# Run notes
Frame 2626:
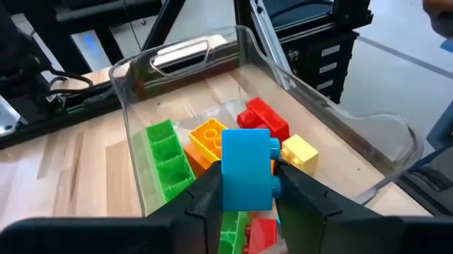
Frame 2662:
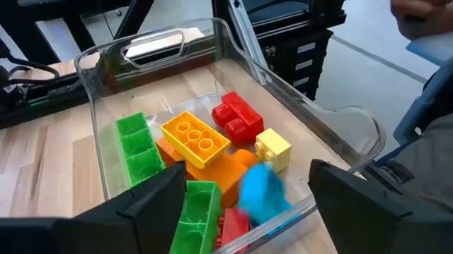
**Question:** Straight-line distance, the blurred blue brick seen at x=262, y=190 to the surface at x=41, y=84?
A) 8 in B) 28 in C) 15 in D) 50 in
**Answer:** C

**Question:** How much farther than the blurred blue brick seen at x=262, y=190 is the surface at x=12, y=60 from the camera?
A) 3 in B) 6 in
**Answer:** B

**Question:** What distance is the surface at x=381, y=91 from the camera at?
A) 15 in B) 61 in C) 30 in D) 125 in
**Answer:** B

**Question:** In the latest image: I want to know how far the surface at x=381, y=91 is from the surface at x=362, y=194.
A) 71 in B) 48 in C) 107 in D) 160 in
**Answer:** A

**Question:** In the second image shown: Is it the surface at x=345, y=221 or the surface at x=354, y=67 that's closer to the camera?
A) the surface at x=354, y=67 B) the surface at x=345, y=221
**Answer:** B

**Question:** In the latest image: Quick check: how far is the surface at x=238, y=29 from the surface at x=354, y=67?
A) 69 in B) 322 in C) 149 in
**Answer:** A

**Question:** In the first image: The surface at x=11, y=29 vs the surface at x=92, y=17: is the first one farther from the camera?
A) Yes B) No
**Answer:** B

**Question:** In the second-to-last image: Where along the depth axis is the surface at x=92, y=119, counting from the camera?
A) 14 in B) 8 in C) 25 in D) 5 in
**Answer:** A

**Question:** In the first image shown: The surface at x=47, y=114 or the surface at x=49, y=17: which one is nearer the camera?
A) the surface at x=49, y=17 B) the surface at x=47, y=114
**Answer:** B

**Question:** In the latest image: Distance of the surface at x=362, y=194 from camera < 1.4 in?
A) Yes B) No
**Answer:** B

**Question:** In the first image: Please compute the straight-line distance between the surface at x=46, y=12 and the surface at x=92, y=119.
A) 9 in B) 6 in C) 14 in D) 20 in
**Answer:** D

